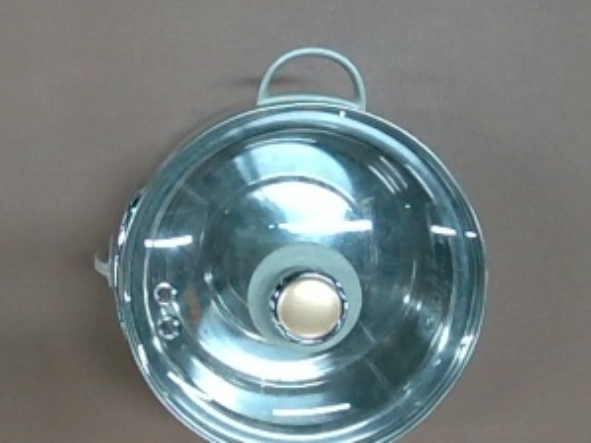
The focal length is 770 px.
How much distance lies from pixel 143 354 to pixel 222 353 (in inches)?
2.70

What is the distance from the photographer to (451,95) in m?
0.62

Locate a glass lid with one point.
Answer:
(303, 305)

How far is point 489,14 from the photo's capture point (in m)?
0.62

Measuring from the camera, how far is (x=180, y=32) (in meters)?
0.60

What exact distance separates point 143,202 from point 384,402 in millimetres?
233

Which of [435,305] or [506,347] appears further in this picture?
[506,347]

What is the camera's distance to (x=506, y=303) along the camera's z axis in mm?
650

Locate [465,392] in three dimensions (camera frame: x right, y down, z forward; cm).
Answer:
(14.1, 14.3, 65.6)

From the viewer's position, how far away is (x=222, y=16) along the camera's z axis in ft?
1.98

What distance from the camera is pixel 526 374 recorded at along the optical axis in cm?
65.9

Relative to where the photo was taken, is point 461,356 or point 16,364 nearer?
point 461,356

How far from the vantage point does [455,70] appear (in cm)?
62.2

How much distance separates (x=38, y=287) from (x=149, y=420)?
5.72 inches

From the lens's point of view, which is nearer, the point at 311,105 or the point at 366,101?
the point at 311,105

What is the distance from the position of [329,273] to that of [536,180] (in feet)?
0.78

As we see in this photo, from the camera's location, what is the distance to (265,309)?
499 millimetres

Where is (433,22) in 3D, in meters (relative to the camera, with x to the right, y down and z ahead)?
(0.108, -0.157, 0.616)
